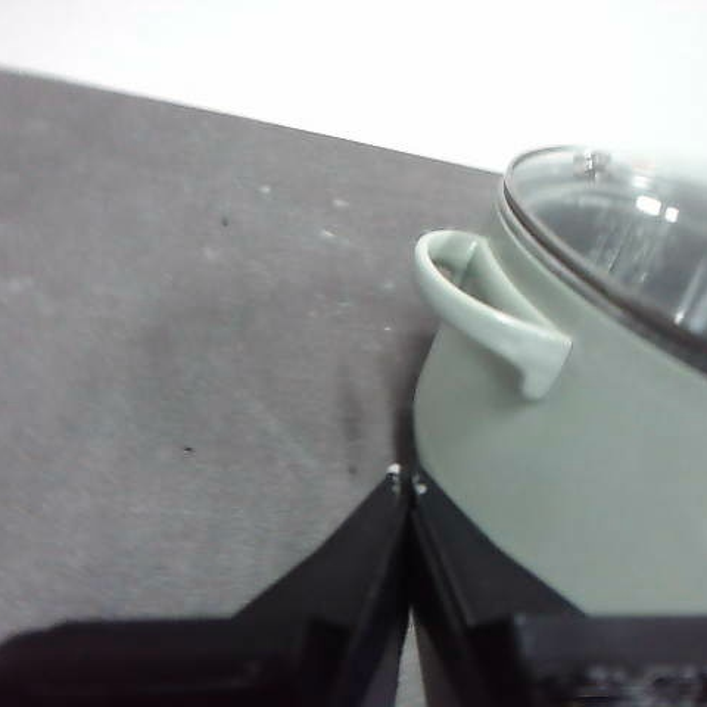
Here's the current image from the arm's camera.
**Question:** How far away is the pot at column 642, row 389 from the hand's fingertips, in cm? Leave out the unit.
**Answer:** 9

